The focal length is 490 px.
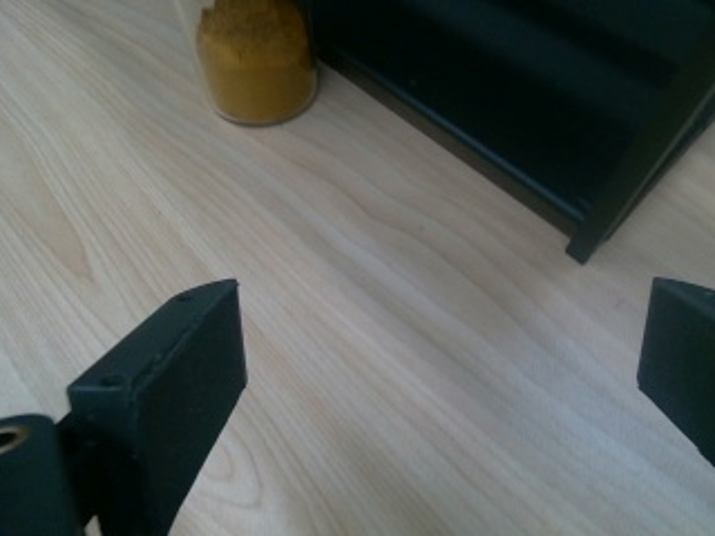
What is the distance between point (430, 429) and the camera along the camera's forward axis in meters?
0.175

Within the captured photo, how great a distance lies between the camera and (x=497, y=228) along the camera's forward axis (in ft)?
0.712

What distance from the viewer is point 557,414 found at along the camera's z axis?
0.577 feet

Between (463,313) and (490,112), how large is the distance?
106 millimetres

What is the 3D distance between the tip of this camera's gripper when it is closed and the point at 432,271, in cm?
9.7

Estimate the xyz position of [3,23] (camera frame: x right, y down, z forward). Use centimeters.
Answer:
(-20.9, -14.5, 30.4)

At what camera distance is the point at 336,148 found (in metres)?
0.245

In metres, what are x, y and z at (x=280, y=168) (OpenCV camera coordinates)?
(-0.037, -0.048, 0.240)

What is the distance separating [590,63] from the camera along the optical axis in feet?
0.841

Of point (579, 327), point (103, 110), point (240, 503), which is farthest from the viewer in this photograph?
point (103, 110)

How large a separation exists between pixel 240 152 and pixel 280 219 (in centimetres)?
4.7

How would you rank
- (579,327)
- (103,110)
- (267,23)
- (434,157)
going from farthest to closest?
(103,110), (434,157), (267,23), (579,327)

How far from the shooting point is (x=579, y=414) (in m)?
0.175

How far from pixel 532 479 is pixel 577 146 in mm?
151

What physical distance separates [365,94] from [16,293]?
0.612 ft

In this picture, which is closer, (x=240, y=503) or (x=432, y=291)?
(x=240, y=503)

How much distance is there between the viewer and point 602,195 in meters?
0.177

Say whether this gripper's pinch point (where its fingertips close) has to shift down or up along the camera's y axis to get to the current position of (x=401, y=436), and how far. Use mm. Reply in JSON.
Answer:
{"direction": "down", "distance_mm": 54}

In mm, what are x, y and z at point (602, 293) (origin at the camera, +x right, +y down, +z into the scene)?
(104, 11, 199)

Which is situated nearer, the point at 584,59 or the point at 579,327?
the point at 579,327

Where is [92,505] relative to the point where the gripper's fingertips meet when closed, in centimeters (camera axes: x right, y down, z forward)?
(-5.0, 2.3, -4.9)

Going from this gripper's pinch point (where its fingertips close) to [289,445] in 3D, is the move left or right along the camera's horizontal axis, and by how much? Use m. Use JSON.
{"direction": "left", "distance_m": 0.042}

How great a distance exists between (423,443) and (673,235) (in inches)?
5.88

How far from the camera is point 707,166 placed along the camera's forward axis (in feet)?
0.758

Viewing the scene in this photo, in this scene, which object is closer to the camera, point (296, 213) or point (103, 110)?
point (296, 213)

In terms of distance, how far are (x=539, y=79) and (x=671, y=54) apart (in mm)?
82

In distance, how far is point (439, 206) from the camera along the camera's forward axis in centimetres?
22.4
